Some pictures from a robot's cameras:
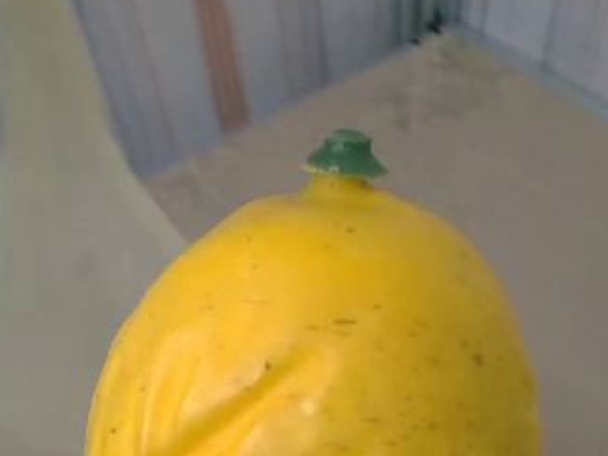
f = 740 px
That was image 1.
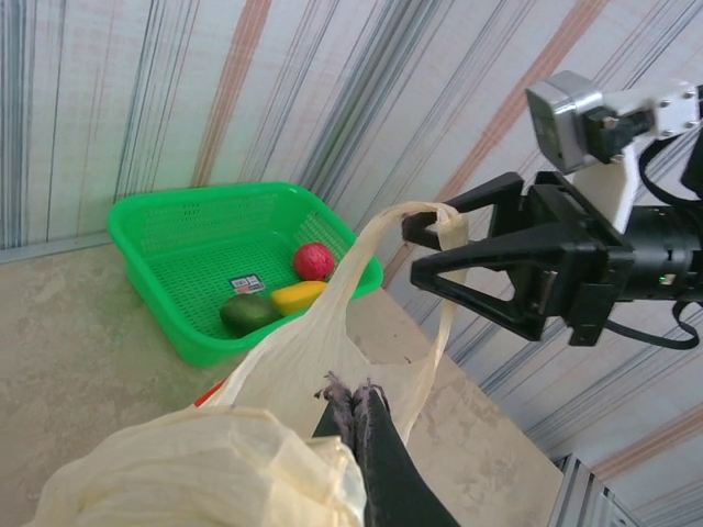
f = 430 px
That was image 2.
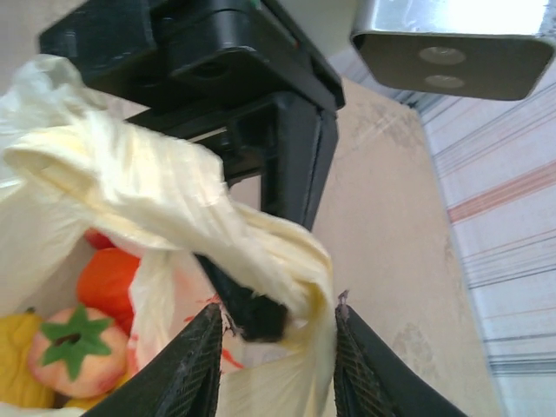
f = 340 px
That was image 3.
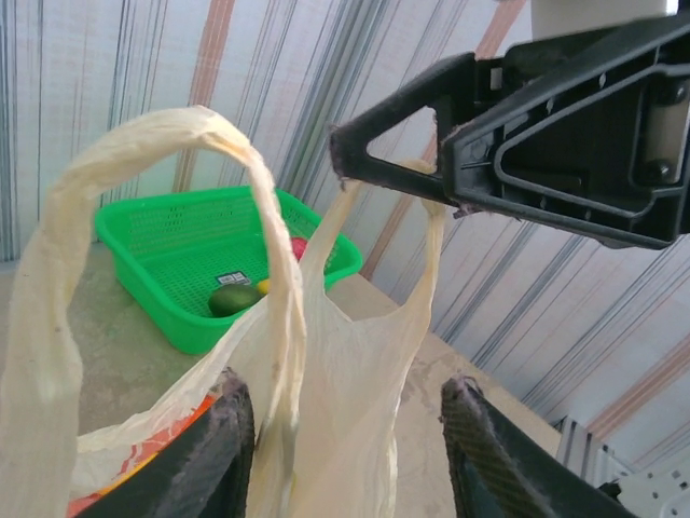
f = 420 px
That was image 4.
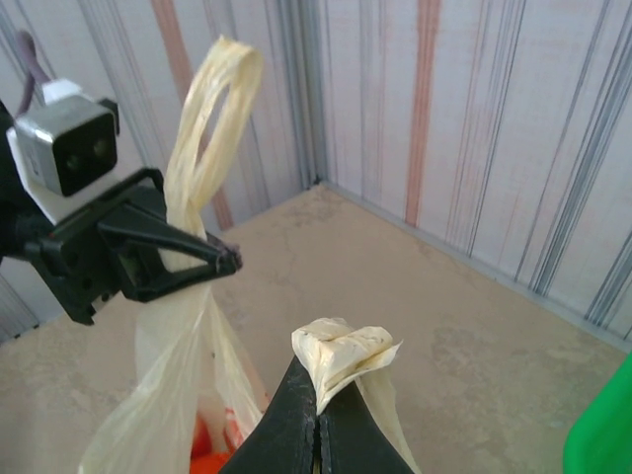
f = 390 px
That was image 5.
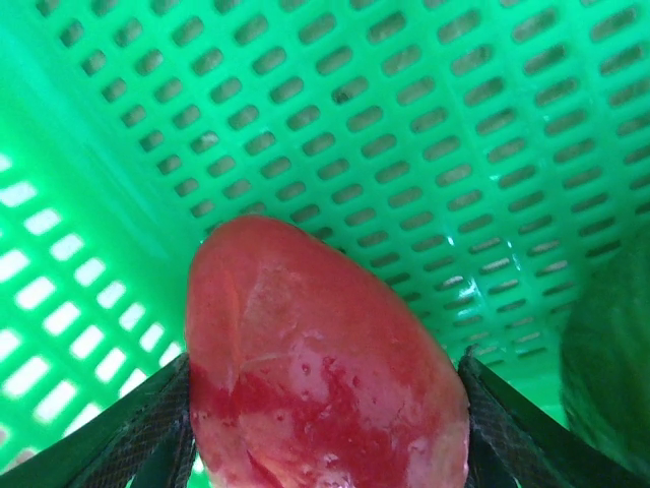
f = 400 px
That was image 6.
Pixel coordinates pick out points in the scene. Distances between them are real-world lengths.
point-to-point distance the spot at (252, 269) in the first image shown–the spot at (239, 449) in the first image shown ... 0.02 m
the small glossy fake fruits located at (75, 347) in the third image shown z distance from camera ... 0.21 m
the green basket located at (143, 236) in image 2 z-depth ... 0.60 m
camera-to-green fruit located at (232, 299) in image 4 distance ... 0.58 m
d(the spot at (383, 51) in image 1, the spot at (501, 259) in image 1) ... 0.38 m
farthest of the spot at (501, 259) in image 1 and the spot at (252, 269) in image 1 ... the spot at (501, 259) in image 1
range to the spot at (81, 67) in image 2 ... 0.47 m
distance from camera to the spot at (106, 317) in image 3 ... 0.23 m
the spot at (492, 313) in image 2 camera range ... 0.23 m
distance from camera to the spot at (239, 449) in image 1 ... 0.07 m
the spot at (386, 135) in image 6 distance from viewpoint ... 0.10 m
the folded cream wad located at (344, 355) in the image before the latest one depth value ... 0.07 m
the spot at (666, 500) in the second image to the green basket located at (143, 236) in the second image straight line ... 0.91 m
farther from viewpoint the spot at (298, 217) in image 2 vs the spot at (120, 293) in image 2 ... the spot at (298, 217) in image 2
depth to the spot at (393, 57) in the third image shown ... 0.08 m
